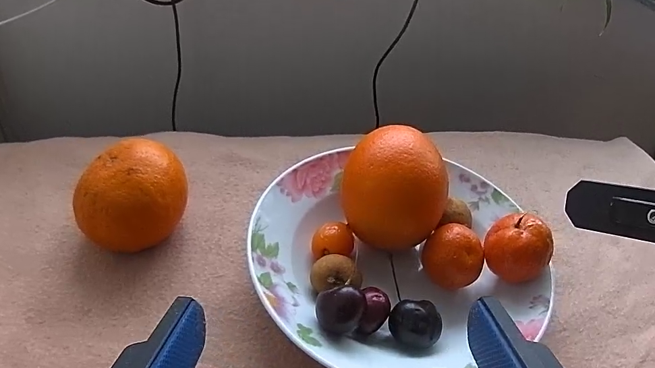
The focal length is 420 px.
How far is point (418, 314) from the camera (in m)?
0.20
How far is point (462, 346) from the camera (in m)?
0.20
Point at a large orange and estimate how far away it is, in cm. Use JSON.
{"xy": [395, 183], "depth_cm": 21.9}
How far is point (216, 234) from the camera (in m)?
0.25
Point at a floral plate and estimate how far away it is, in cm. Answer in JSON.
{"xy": [301, 198], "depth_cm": 25.5}
